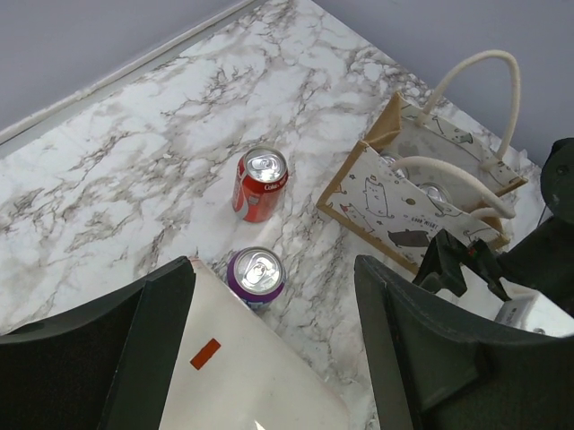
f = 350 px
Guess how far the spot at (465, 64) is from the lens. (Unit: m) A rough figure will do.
about 0.42 m

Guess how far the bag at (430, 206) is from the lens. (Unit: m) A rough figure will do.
about 0.43 m

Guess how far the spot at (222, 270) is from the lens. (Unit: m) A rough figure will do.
about 0.48 m

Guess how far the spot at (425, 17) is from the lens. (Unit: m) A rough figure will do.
about 0.70 m

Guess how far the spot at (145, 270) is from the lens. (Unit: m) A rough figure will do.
about 0.46 m

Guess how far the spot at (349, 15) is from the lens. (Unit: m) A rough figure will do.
about 0.79 m

